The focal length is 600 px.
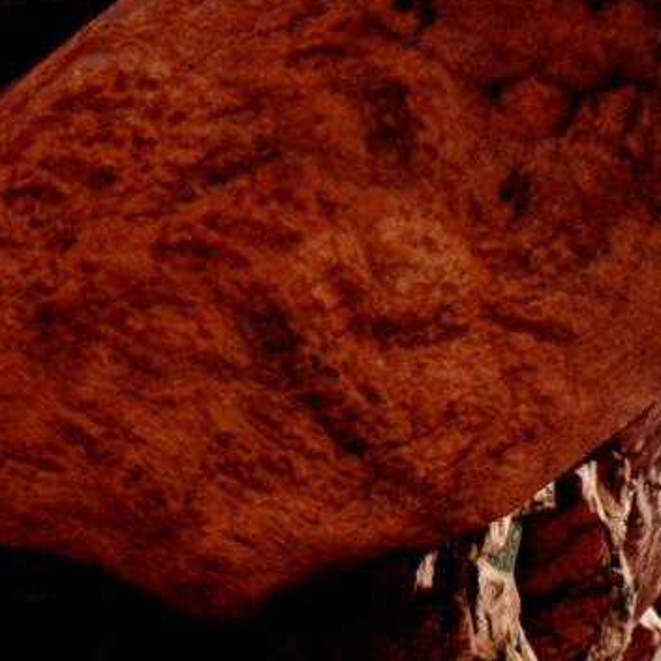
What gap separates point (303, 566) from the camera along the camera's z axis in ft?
10.6

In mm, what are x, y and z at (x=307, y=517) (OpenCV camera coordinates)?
(-99, 910, 2957)

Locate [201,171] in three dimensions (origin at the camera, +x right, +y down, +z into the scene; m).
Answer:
(-0.50, -0.64, 2.49)

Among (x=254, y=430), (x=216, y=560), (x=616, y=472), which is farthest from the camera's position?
(x=616, y=472)

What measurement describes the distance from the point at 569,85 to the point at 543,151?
25 cm

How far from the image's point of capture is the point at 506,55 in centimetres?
219

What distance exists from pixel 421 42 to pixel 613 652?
5.75 meters

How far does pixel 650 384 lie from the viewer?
2.90 meters

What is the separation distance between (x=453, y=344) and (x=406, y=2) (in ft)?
4.58

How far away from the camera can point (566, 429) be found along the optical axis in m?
2.87

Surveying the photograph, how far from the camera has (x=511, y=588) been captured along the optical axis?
14.9 ft

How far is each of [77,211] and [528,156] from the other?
1.86 metres

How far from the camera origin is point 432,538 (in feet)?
10.6

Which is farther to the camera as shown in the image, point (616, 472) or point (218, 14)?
point (616, 472)

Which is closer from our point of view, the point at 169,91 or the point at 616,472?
the point at 169,91

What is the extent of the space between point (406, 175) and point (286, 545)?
1888mm

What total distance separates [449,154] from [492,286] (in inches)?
22.7

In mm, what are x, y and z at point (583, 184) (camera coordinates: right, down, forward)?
(1008, -578, 2284)

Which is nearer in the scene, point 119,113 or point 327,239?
point 327,239

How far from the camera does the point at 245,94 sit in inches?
99.0

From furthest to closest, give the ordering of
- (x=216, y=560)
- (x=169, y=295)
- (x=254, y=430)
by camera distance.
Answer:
(x=216, y=560) > (x=254, y=430) > (x=169, y=295)

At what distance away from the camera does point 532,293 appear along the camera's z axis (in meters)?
2.48

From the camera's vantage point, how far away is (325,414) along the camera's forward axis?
2.77 metres
